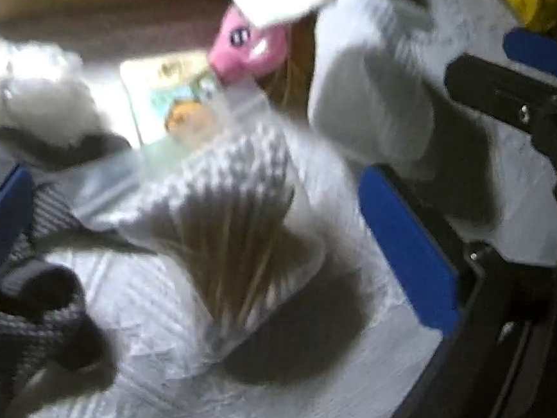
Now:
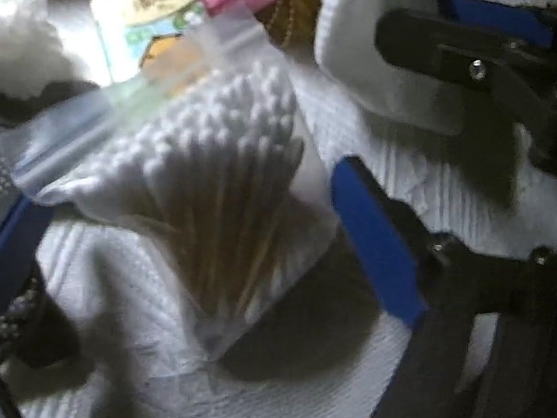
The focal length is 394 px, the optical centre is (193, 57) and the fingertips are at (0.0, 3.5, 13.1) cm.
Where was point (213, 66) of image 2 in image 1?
[224, 127]
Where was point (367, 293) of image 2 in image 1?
[349, 313]
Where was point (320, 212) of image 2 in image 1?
[309, 242]
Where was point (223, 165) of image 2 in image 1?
[229, 204]
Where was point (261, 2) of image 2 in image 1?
[263, 72]
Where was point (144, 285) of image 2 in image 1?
[163, 302]
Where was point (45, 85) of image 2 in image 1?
[83, 137]
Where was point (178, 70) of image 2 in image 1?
[195, 130]
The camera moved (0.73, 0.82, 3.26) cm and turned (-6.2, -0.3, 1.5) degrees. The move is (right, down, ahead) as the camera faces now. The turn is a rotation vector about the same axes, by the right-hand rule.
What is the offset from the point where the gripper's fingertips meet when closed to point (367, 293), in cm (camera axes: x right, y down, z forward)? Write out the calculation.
Same point in image 1: (349, 313)
Lens distortion: too large to triangulate
Estimated depth: about 12.0 cm
Right of the camera: about 6.6 cm
Down from the camera: about 9.1 cm
Offset = (right, down, depth) - fingertips = (6.6, 9.1, 12.0) - (0.0, 3.5, 13.1) = (6.6, 5.6, -1.1) cm
Would closing now pinch that exact spot? no
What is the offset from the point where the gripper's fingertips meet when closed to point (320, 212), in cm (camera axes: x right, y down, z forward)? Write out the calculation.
Same point in image 1: (309, 242)
Lens distortion: too large to triangulate
Estimated depth: about 11.2 cm
Right of the camera: about 4.0 cm
Down from the camera: about 4.9 cm
Offset = (right, down, depth) - fingertips = (4.0, 4.9, 11.2) - (0.0, 3.5, 13.1) = (4.0, 1.4, -1.9) cm
Would closing now pinch that exact spot? maybe
